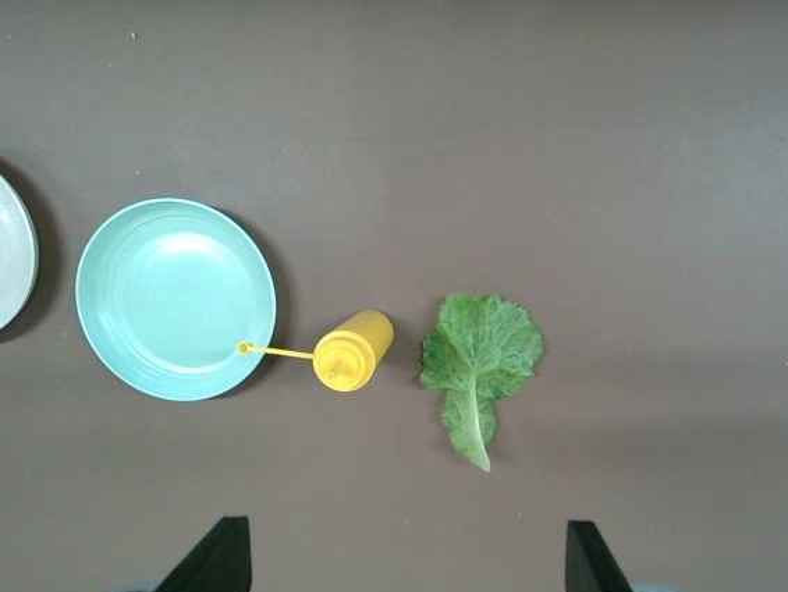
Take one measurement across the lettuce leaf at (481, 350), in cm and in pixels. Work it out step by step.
Actual size: about 14.1 cm
Opposite edges: (446, 427), (505, 300)
Size in the image = sqrt((505 - 446)^2 + (427 - 300)^2) = 140 px
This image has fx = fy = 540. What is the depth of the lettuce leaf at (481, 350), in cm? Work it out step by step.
Depth = focal length * actual size / size in the image = 540 * 14.1 / 140 = 54.4 cm
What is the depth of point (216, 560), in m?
0.128
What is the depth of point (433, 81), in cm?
50.7
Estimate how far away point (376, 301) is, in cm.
54.3
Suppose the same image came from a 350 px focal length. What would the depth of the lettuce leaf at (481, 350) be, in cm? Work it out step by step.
Depth = focal length * actual size / size in the image = 350 * 14.1 / 140 = 35.2 cm
